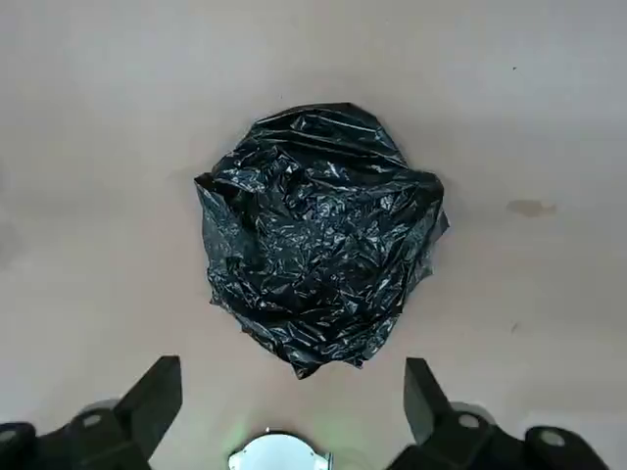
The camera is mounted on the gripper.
Input: Lateral shift needed to align the end effector with the wrinkled black bag at (320, 224) (centimetres)? A rough figure will do.
Output: Right: 1 cm.
Input: In the gripper's own coordinates, how far up or down is the wrinkled black bag at (320, 224) from its approach axis (centimetres)? A rough figure will do.
Output: Up: 2 cm.
